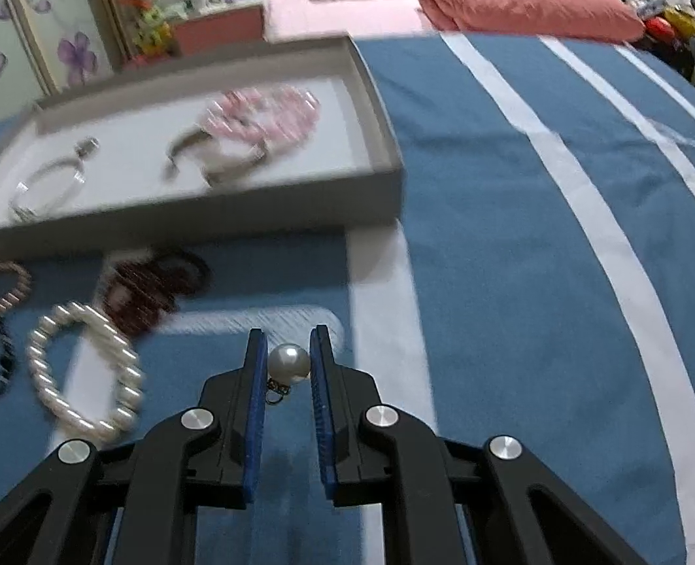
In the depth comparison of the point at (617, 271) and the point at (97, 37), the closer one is the point at (617, 271).
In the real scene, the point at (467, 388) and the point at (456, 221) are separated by 89 mm, point to point.
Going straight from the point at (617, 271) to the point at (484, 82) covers 205 mm.
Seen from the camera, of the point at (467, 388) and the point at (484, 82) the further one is the point at (484, 82).
